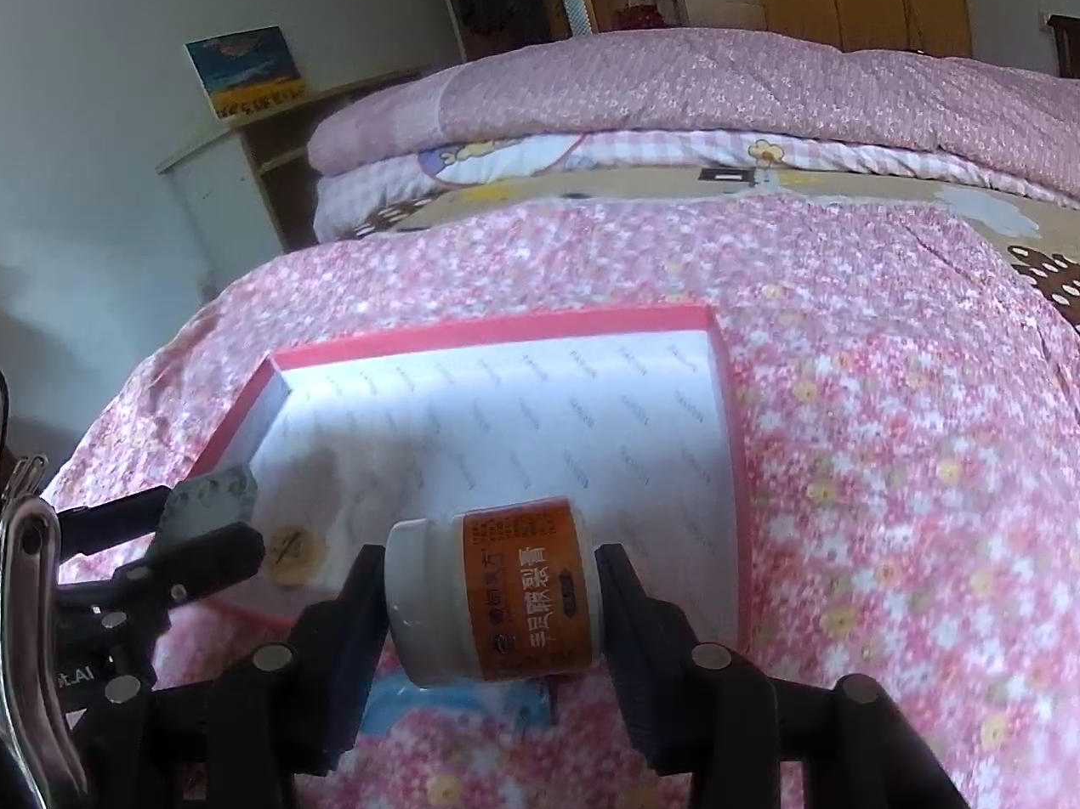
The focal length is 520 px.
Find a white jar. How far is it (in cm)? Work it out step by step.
Location: (492, 594)
Opposite edges: (388, 611), (598, 580)
Size in pixels = √((598 − 388)² + (611 − 580)²) = 212 px
Physical size ≈ 4.3 cm
Depth = focal length × physical size ÷ size in pixels = 520 × 4.3 ÷ 212 = 10.5 cm
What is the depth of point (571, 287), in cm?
37.7
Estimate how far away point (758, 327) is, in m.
0.27
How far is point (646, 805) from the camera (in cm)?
13.4
